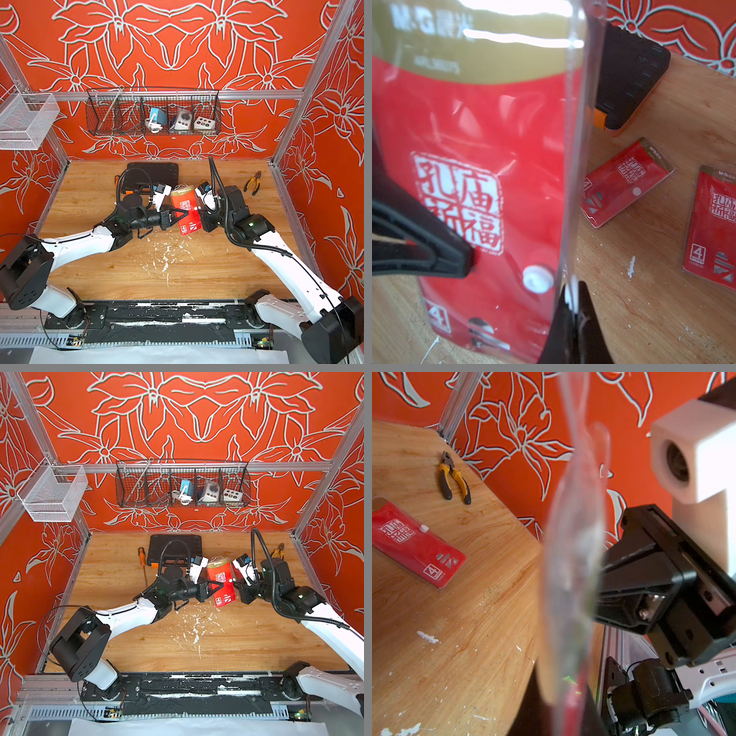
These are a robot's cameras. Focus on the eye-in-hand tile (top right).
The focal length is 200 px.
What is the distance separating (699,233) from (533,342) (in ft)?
0.895

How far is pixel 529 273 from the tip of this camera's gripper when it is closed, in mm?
24

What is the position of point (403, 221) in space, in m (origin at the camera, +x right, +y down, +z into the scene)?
(-0.060, 0.015, 0.090)

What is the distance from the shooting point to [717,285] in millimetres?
253

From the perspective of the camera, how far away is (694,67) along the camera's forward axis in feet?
1.312

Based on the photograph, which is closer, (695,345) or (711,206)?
(695,345)

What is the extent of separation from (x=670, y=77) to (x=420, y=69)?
47.2cm

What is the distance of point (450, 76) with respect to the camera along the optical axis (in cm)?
6.8

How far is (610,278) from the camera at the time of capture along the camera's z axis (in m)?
0.281

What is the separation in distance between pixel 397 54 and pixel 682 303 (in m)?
0.342

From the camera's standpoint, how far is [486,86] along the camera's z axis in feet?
0.217

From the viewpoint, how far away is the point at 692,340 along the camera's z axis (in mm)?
238

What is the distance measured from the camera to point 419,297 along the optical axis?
318 mm

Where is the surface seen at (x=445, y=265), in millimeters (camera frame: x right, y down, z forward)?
(-48, 35, 99)

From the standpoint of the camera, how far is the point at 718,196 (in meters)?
0.291

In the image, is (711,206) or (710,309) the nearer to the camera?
(710,309)

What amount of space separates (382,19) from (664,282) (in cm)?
33.5

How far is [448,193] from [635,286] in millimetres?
272

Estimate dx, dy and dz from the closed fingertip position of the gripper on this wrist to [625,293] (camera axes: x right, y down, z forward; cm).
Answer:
(8.7, 9.3, 17.5)

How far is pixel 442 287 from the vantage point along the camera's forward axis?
116 millimetres

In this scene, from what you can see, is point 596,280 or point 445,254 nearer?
point 445,254

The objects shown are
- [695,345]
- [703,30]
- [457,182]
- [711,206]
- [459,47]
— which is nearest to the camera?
[459,47]

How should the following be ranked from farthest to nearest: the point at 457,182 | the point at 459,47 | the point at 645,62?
the point at 645,62 → the point at 457,182 → the point at 459,47

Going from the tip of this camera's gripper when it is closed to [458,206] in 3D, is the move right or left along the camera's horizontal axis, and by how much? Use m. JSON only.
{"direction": "left", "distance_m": 0.050}

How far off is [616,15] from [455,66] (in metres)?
0.579

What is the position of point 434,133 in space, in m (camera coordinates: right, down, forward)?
(-0.043, -0.017, 0.079)

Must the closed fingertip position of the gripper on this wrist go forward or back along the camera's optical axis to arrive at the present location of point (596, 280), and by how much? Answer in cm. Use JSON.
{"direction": "forward", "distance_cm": 18.7}
